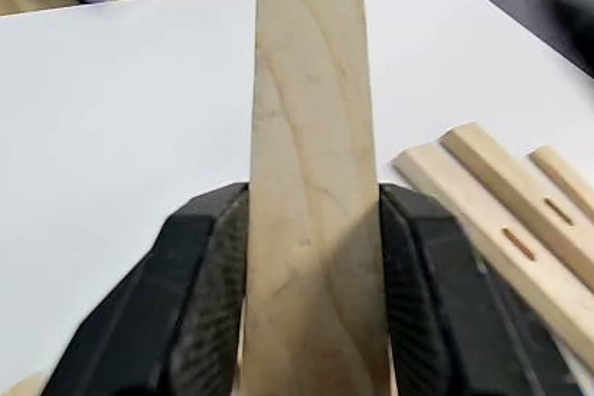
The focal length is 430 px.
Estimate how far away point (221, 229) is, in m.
0.076
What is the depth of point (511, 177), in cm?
37.3
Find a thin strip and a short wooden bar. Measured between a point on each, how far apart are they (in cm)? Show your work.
Thin strip: pixel (586, 200), depth ≈ 40.0 cm
Short wooden bar: pixel (313, 137), depth ≈ 9.6 cm
Difference across the image ≈ 25.9 cm
Depth difference = 40.0 - 9.6 = 30.4 cm
Total distance = √(difference across the image² + depth difference²) = √(25.9² + 30.4²) = 39.9 cm
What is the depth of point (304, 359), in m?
0.083
